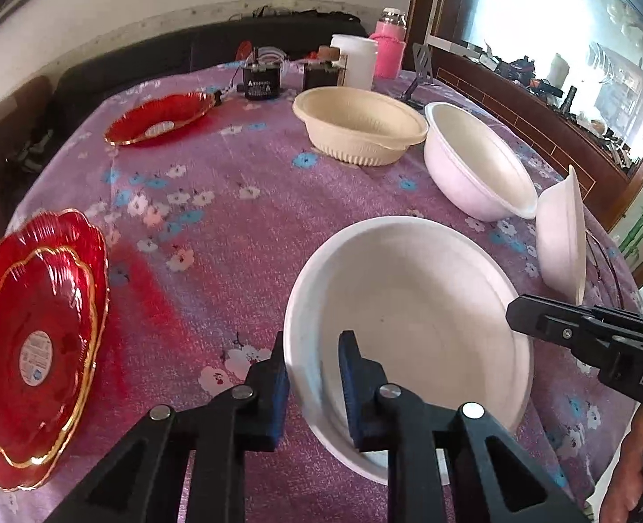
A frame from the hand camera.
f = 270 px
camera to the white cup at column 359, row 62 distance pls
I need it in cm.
Looks like 37.2 centimeters.
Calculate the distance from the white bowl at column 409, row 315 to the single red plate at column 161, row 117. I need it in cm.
I get 41.6 centimeters.
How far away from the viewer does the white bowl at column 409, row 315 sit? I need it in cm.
15.0 centimeters.
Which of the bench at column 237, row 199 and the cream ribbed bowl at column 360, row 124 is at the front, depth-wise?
The bench, it seems.
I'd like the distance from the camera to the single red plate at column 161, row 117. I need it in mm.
Close to 316 millimeters.
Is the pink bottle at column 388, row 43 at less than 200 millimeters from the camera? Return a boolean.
false
